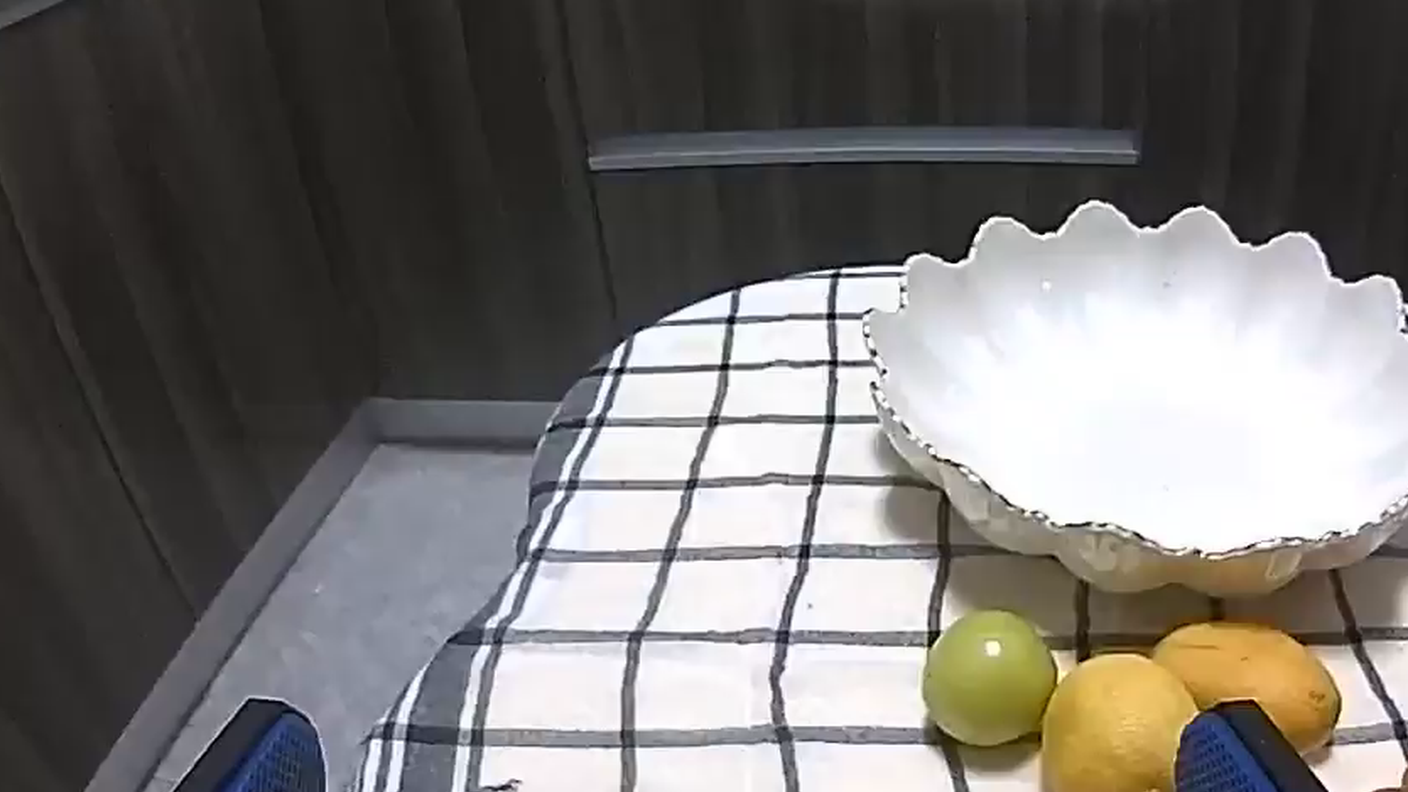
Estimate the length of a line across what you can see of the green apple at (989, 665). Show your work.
True size ≈ 4.8 cm
Opposite edges: (989, 610), (989, 747)
Size in the image = 747 - 610 = 137 px
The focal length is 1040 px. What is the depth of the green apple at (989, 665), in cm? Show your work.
Distance from the camera = focal length × true size / size in the image = 1040 × 4.8 / 137 = 36.4 cm
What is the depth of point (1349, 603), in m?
0.391
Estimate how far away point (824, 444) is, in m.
0.527
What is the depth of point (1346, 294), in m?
0.484
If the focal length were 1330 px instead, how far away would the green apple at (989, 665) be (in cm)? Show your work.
Distance from the camera = focal length × true size / size in the image = 1330 × 4.8 / 137 = 46.6 cm
